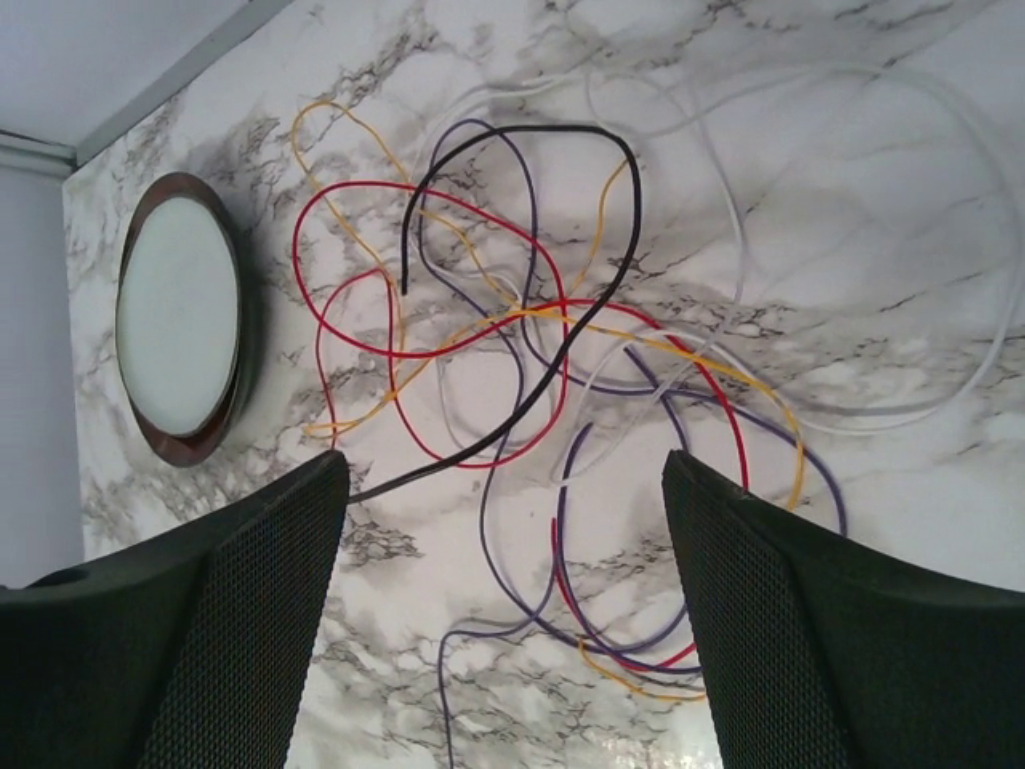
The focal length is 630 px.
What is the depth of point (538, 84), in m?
0.259
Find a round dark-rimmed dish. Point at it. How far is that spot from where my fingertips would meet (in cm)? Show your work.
Where the fingertips would meet: at (491, 464), depth ≈ 14.9 cm
Round dark-rimmed dish: at (186, 447), depth ≈ 43.2 cm
Ahead = object depth - fingertip depth = 43.2 - 14.9 = 28.3 cm
Right of the fingertips ≈ -22.2 cm
Down from the fingertips ≈ 2.3 cm
Distance = sqrt(ahead^2 + right^2 + down^2) = sqrt(28.3^2 + (-22.2)^2 + 2.3^2) = 36.0 cm
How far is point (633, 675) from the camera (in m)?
0.242
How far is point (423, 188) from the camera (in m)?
0.303
